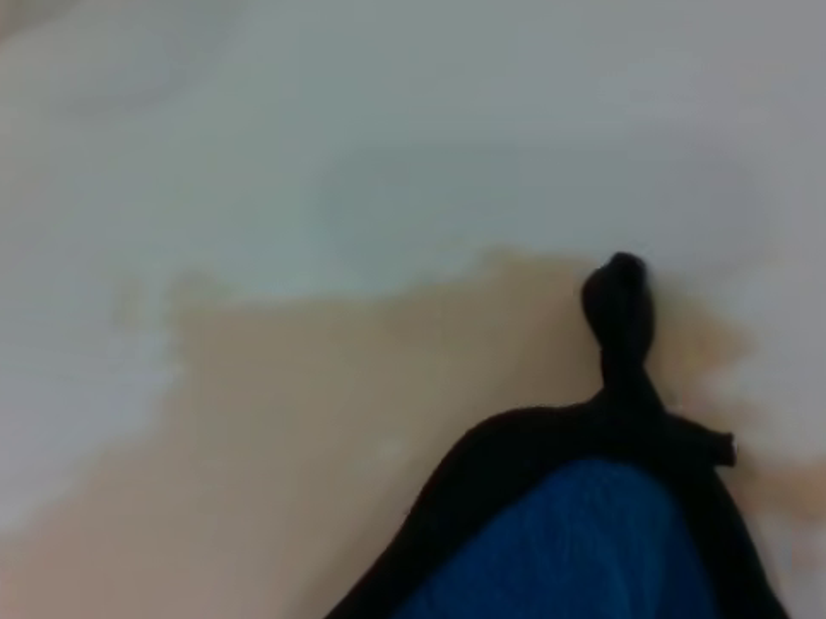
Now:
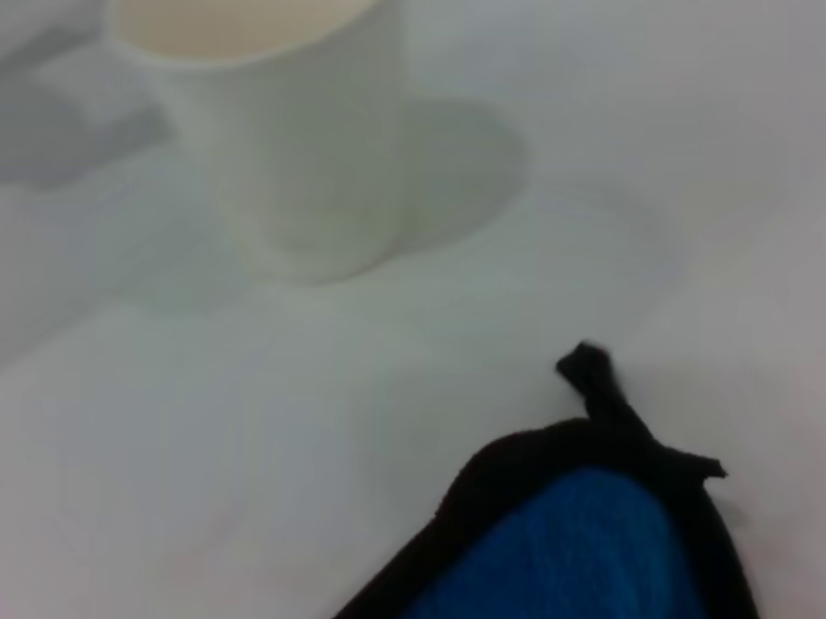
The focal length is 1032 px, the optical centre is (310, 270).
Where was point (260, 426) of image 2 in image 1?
out of view
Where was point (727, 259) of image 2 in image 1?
[250, 15]
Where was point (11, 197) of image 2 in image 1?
out of view
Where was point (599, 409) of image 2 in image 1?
moved
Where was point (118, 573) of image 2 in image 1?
out of view
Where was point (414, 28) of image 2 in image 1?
out of view
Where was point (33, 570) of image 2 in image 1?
out of view
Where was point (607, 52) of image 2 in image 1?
out of view
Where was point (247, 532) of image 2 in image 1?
out of view
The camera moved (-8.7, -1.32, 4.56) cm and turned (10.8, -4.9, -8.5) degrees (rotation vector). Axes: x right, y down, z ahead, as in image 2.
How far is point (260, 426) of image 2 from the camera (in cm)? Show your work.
Same point in image 1: out of view, so can't triangulate
Depth: about 25.1 cm
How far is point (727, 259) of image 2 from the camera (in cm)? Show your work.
Same point in image 1: (250, 15)
Lens distortion: small
Corrected for the turn = (250, 15) rotated by (-10.8, 4.9, 8.5) degrees = (362, 215)
Parallax in x = 362 - 727 = -365 px
Pixels from centre = 362 - 310 = 52 px
Depth = (focal length * move right - pixels from centre * move ahead) / parallax = (1032 * (-8.7) - 52 * 4.56) / (-365) = (-8978.4 - 237.12) / (-365) = -9215.52 / (-365) = 25.2 cm
